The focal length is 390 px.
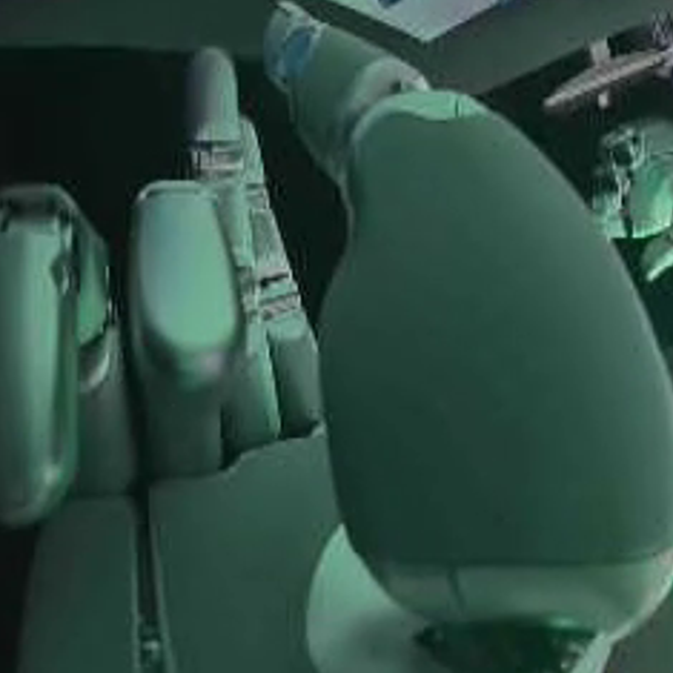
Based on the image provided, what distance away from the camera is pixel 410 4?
0.780 ft

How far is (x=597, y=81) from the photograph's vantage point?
1.214 m

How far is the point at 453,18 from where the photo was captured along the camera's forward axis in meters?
0.284

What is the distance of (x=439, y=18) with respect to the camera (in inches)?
10.94

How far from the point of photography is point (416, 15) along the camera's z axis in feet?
0.858

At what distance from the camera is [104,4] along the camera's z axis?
0.140 m

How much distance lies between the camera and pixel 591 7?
0.329 m

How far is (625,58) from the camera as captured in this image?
1.086 m
